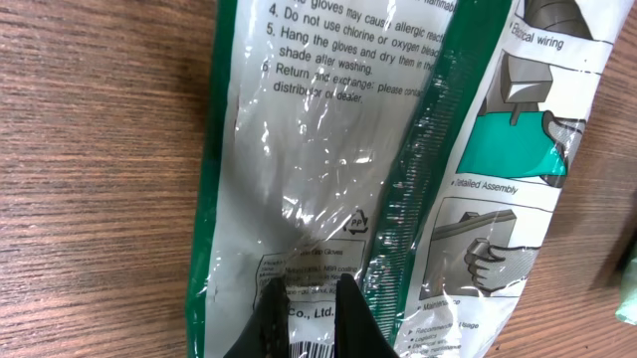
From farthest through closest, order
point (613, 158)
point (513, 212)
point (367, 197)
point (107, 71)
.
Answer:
point (613, 158) > point (513, 212) > point (367, 197) > point (107, 71)

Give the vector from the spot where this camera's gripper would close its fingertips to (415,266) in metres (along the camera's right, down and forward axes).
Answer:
(0.034, -0.004, 0.015)

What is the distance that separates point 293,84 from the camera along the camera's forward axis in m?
0.075

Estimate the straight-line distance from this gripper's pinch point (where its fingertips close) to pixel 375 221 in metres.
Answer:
0.028

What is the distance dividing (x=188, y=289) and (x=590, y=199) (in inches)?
7.90

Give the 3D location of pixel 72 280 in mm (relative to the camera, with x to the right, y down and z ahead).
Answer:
(-59, 24, 76)

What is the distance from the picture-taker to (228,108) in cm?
7.4

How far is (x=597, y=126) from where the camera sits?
0.491 ft

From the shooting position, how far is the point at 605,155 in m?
0.162

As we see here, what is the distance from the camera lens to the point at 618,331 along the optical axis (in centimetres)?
27.1

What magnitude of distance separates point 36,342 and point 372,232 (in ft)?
0.296

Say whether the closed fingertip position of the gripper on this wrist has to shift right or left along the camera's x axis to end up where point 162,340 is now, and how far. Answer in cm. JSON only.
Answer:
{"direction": "left", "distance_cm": 4.4}

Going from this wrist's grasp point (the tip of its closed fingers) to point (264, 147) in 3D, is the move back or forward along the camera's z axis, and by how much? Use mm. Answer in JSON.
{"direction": "back", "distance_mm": 17}

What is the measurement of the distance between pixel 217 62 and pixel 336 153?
0.119 ft

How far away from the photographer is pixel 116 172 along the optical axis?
72 millimetres

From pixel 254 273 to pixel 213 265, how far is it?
11 mm

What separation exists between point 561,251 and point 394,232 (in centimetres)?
13.6

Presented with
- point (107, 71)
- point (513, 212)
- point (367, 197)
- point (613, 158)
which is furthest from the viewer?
point (613, 158)

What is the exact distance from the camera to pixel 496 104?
0.319 ft

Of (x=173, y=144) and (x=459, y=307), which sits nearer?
(x=173, y=144)

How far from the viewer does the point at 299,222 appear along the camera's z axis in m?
0.088

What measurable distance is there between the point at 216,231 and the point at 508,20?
0.098 meters

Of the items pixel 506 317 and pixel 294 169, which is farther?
pixel 506 317

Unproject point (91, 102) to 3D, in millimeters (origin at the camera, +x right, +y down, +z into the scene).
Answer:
(-47, -16, 66)

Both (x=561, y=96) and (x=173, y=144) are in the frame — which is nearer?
(x=173, y=144)

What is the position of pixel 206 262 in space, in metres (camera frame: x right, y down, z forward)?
(-0.030, 0.022, 0.086)

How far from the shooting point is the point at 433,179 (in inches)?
3.98
